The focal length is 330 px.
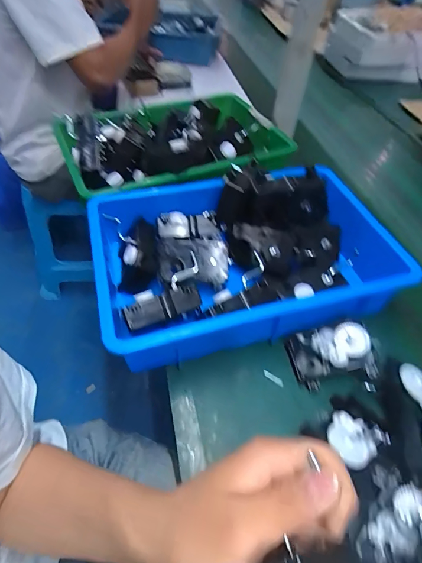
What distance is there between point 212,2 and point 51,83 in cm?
205.6

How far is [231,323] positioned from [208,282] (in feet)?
0.403

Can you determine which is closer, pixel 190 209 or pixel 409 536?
pixel 409 536

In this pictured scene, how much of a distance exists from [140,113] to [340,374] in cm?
62.1

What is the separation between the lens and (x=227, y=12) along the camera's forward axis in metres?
2.271

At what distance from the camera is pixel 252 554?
0.170m

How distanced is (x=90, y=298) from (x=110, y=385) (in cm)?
39.5

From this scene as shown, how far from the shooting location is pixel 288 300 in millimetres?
399

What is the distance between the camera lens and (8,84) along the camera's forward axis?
85.1 cm

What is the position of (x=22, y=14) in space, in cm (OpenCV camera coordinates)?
(-41.0, -58.1, 72.6)

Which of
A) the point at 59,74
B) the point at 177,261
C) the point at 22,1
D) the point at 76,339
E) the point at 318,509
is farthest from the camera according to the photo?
the point at 76,339

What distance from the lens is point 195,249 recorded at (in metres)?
0.484

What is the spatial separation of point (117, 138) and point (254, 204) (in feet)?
1.022

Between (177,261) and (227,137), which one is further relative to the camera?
(227,137)

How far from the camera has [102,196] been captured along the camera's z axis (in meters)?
0.504

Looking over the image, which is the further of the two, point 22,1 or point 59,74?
point 59,74

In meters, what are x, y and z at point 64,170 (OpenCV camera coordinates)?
(-0.432, -0.329, 0.984)

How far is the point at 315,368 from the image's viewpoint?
43.0cm

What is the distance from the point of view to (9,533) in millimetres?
312

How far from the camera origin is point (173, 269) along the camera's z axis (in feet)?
1.646

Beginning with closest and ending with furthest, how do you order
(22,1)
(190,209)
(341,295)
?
(341,295) < (190,209) < (22,1)

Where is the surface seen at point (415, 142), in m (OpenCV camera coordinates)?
(0.523, -0.356, 0.851)

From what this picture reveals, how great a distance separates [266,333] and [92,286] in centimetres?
111.8
